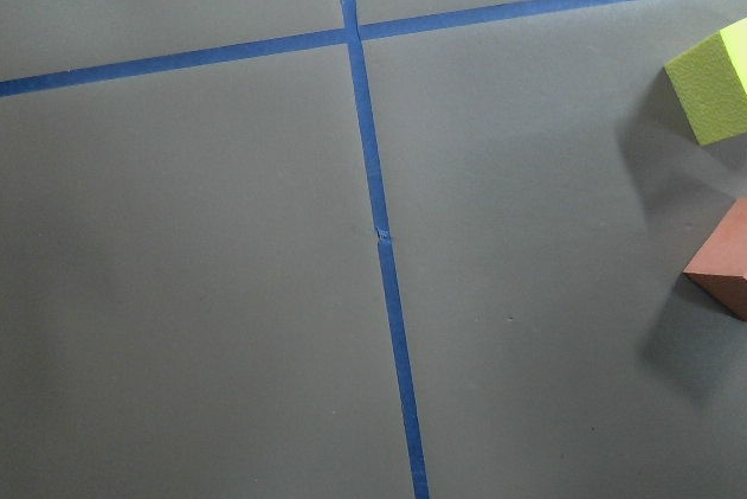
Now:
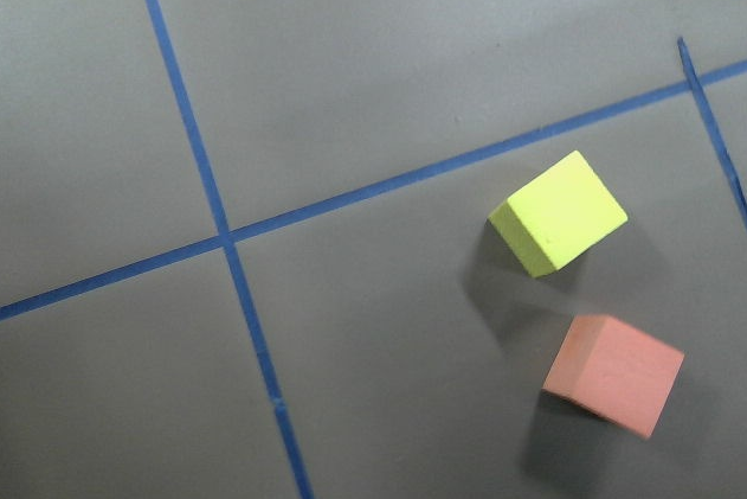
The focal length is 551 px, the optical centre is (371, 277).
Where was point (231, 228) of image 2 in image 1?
[360, 22]
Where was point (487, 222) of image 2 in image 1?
[662, 70]
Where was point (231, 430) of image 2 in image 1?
[327, 257]
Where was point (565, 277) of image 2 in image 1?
[737, 152]
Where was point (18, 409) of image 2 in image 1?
[88, 191]
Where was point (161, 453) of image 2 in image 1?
[245, 268]
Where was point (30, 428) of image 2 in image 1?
[99, 215]
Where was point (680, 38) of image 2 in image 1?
out of view
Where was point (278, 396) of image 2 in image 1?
[385, 229]
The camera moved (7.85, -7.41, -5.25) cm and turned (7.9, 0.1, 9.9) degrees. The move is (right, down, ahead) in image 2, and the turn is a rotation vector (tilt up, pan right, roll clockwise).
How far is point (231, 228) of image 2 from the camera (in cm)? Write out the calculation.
Match in image 1: (360, 22)
Lens distortion: small
Without the rotation = (360, 22) rotated by (-7.9, -0.1, -9.9) degrees = (325, 114)
Shift in y = 114 - 228 = -114 px
Pixels from centre = 114 - 277 = -163 px
Depth = (focal length * move down - pixels from centre * move ahead) / shift = (551 * (-7.41) - (-163) * (-5.25)) / (-114) = (-4082.91 - 855.75) / (-114) = -4938.66 / (-114) = 43.3 cm
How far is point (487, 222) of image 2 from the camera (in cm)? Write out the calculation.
Match in image 1: (662, 70)
Lens distortion: small
Without the rotation = (662, 70) rotated by (-7.9, -0.1, -9.9) degrees = (616, 109)
Shift in x = 616 - 487 = 129 px
Pixels from centre = 616 - 371 = 245 px
Depth = (focal length * move right - pixels from centre * move ahead) / shift = (551 * 7.85 - 245 * (-5.25)) / 129 = (4325.35 - (-1286.25)) / 129 = 5611.6 / 129 = 43.5 cm
